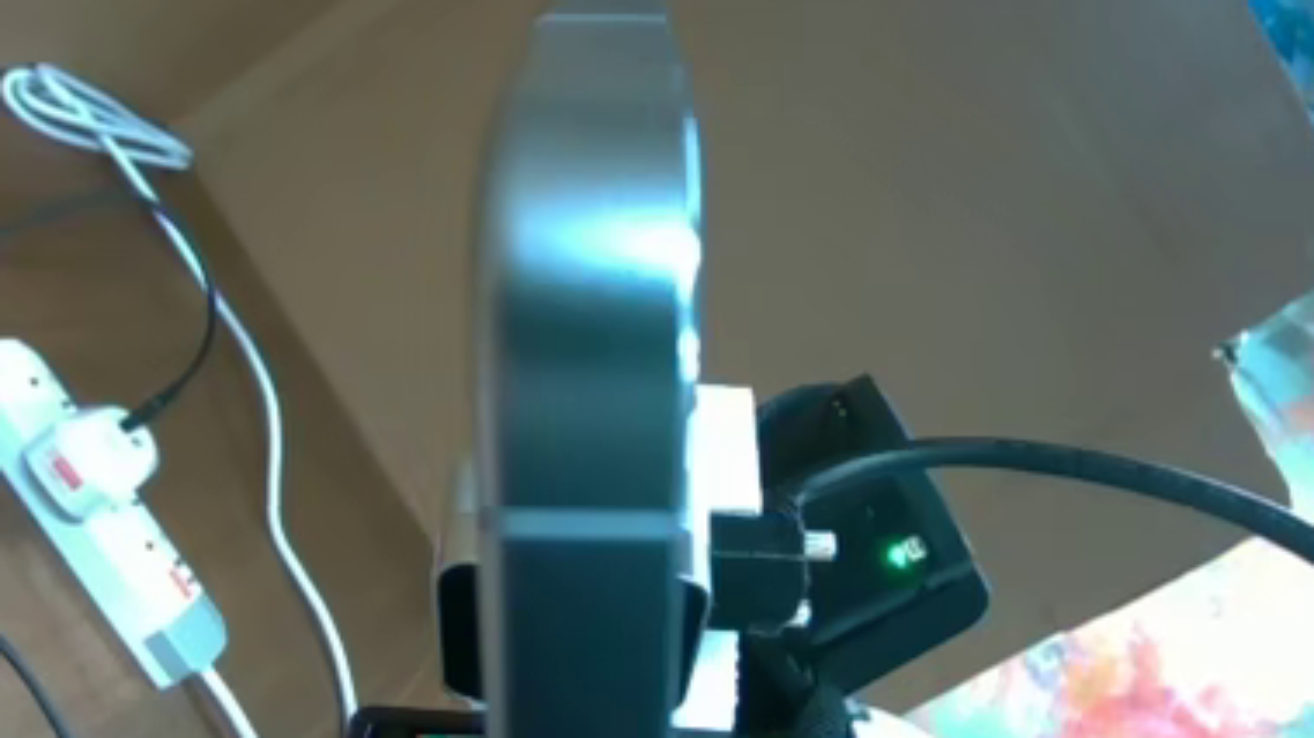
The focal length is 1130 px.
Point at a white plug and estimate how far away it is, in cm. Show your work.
Location: (91, 459)
Opposite edges: (62, 420), (128, 501)
Apparent span = √((128 - 62)² + (501 - 420)²) = 104 px
Actual span ≈ 5.2 cm
Depth = focal length × actual span / apparent span = 1130 × 5.2 / 104 = 56.5 cm
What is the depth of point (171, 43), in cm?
84.5
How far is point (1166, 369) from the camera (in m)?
0.88
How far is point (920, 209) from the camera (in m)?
0.88
